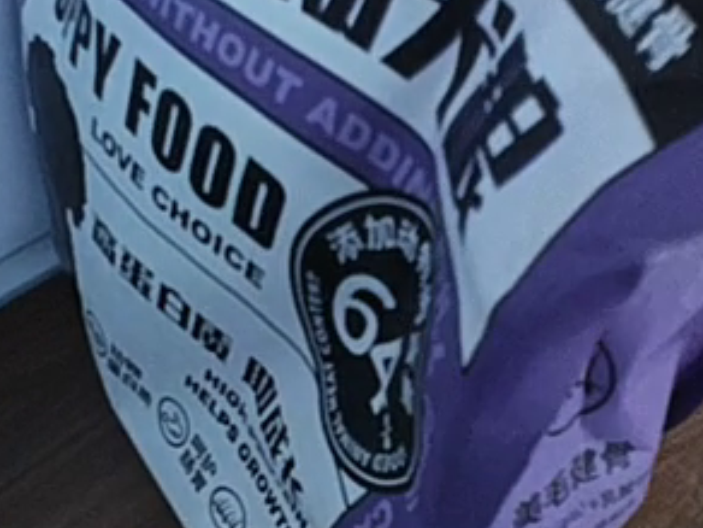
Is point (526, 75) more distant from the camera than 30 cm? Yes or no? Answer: no
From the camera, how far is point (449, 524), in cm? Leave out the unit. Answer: 14
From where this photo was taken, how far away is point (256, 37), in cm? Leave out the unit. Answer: 16
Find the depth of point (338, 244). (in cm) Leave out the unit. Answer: 17
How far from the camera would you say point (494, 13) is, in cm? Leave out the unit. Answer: 13
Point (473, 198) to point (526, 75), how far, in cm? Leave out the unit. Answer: 2
